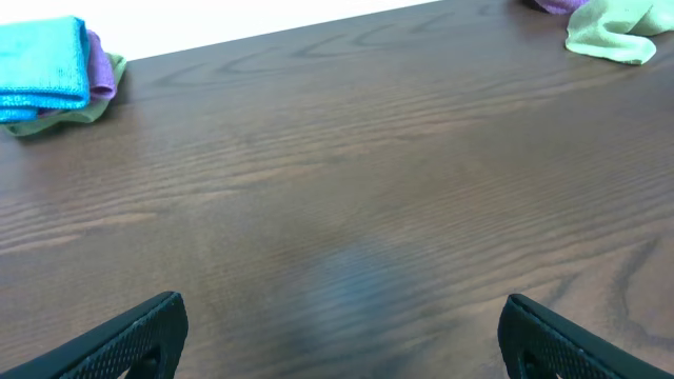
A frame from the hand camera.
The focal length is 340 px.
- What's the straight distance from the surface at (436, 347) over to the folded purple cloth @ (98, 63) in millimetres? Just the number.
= 477
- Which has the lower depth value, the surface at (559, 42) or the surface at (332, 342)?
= surface at (332, 342)
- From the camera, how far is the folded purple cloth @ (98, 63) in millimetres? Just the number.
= 410
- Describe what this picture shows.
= Two black gripper fingers are open above a dark wood-grain surface, with blue, purple and green cloths at the upper left and green and purple cloths at the upper right.
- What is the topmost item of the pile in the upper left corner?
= It is a folded bright blue cloth.
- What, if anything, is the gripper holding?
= The gripper is not holding anything.
